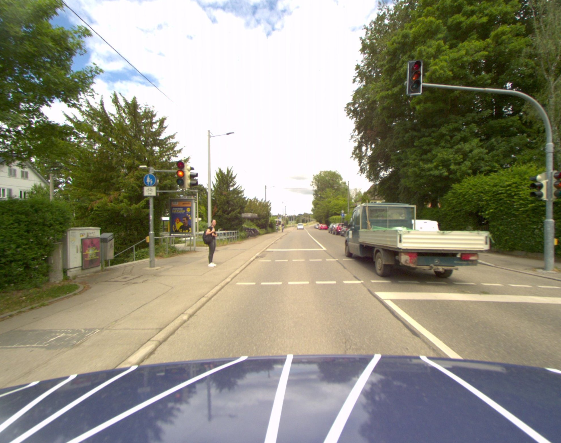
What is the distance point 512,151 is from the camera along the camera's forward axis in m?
14.0

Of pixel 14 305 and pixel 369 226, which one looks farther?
pixel 369 226

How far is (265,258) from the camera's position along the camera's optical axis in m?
12.5

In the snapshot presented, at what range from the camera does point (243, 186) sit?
2491 centimetres

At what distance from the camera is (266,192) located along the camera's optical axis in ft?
169

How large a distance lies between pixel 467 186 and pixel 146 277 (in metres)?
15.4

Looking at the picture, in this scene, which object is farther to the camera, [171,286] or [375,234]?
[375,234]

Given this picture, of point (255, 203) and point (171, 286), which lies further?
point (255, 203)

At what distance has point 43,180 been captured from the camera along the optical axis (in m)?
39.9

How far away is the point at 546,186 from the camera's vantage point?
7.91 metres

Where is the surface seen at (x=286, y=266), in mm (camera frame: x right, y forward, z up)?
(241, 9875, -1716)

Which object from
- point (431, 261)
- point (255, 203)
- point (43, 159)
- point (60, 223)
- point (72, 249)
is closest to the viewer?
point (431, 261)

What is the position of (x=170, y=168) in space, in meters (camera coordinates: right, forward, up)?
(-5.04, 12.22, 2.42)

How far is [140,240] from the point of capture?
12482 mm

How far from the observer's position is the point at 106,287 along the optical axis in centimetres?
701

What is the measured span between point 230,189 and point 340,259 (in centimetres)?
1410

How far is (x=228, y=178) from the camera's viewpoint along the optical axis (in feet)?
78.6

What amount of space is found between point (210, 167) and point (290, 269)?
578 inches

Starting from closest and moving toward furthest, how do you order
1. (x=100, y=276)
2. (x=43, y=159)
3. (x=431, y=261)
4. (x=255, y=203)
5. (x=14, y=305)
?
1. (x=431, y=261)
2. (x=14, y=305)
3. (x=43, y=159)
4. (x=100, y=276)
5. (x=255, y=203)

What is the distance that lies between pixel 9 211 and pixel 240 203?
1861 centimetres

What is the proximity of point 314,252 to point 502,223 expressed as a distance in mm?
8927

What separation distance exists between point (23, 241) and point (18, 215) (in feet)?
1.96

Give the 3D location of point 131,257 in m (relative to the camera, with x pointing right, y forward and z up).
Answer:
(-6.65, 11.87, -1.61)
